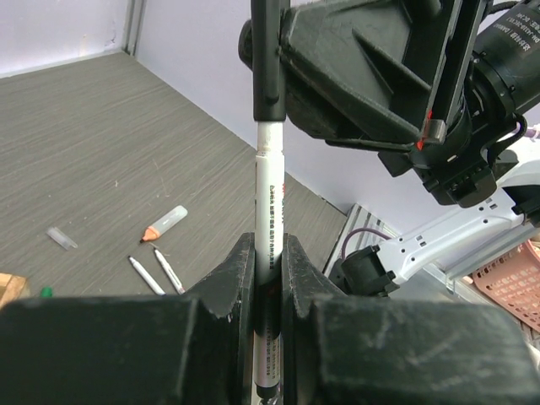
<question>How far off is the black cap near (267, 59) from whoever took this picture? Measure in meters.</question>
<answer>Approx. 0.100 m</answer>
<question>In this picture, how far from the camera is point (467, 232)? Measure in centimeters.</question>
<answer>Approx. 45.6 cm</answer>
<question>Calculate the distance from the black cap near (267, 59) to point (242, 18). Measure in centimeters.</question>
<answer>Approx. 71.8 cm</answer>
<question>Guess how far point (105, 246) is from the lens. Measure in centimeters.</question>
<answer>Approx. 49.5 cm</answer>
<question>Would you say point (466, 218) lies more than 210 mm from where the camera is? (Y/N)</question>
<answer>Y</answer>
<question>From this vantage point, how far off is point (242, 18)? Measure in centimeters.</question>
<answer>Approx. 71.9 cm</answer>
